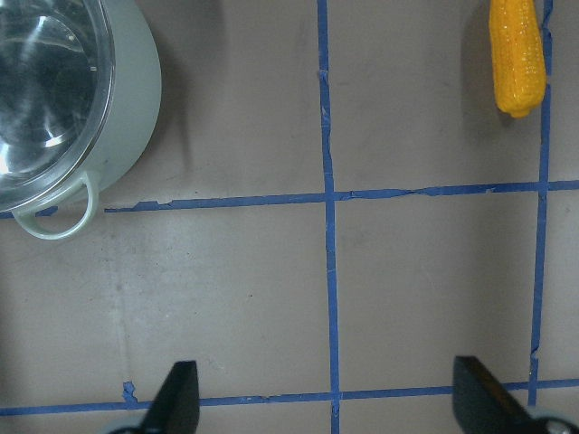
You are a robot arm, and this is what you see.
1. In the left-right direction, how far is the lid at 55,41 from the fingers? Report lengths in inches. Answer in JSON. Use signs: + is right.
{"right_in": -9.1}
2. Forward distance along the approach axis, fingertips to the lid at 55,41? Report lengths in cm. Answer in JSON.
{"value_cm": 24.4}
